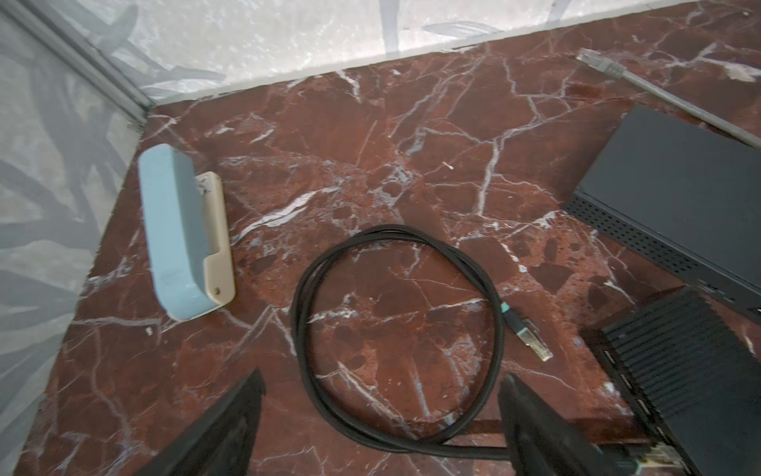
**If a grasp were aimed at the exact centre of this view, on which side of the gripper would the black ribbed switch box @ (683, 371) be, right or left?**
right

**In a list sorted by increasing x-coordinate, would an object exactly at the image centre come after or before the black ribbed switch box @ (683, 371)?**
before

